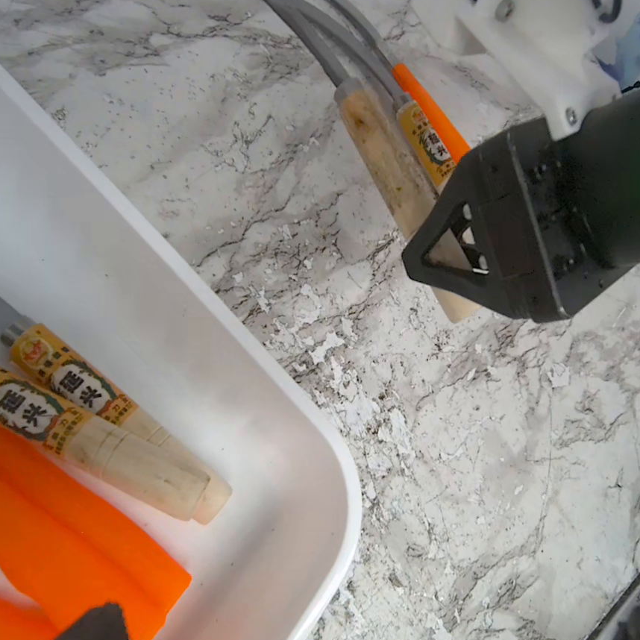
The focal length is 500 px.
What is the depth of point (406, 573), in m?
0.32
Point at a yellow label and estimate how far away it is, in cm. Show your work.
Location: (44, 358)
Edge pixels: (18, 338), (125, 418)
Size in pixels = sqrt((125 - 18)**2 + (418 - 338)**2) = 134 px
Actual size ~ 6.3 cm
Depth = focal length * actual size / size in pixels = 500 * 6.3 / 134 = 23.5 cm
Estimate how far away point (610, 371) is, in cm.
45.2
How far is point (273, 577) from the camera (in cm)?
26.1
